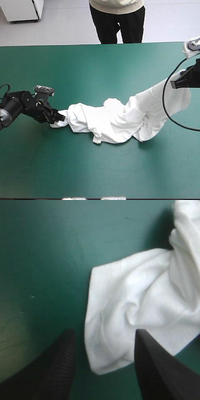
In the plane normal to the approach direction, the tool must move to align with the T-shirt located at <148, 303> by 1 inch right and 1 inch up.
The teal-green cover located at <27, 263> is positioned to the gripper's left.
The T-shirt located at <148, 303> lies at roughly 5 inches from the camera.
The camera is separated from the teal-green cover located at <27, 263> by 5 inches.
